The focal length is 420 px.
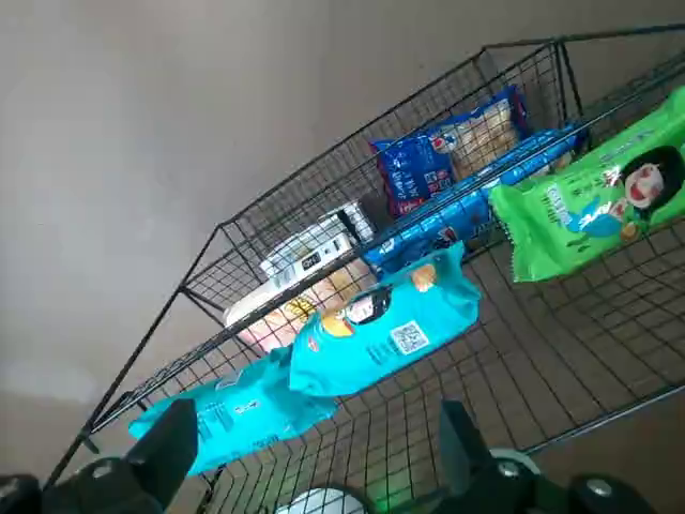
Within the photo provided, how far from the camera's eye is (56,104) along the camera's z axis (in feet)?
1.97

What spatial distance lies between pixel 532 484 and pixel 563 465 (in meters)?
0.67

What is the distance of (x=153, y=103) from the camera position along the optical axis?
586 mm

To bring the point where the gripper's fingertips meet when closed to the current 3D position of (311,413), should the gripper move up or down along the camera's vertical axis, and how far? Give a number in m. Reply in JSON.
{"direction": "down", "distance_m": 0.041}

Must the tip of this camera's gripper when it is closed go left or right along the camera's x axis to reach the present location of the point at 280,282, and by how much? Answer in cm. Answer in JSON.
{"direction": "left", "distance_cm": 5.5}

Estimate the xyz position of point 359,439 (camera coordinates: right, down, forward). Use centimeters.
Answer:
(2.5, 29.5, 67.5)

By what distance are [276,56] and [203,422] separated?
0.48m

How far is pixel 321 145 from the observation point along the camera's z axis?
57.4 cm

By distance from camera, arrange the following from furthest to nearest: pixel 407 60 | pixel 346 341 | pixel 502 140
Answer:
pixel 407 60 > pixel 502 140 > pixel 346 341

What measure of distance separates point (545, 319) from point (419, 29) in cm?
42.0

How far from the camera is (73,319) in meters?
0.68

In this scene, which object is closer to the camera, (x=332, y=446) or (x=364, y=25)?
(x=364, y=25)

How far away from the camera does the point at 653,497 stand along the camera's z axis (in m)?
0.63

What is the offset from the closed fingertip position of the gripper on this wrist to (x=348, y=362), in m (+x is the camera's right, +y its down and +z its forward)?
(0.011, 0.002, 0.069)

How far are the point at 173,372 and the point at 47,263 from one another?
56.2 cm

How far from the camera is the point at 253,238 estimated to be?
607 mm

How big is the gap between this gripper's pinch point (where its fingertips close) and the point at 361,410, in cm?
54.4

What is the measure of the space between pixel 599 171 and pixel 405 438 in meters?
0.58

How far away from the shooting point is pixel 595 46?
510 mm

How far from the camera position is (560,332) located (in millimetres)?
562

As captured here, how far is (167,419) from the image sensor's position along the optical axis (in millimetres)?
122

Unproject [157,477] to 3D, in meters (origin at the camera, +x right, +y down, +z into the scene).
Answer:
(-0.050, 0.059, 0.111)

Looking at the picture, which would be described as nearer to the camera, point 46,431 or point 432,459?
point 432,459

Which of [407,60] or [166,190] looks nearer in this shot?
[407,60]

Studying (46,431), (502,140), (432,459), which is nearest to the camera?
(502,140)

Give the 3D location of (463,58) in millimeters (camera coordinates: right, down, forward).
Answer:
(154, -258, 530)

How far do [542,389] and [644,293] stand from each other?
0.18 m
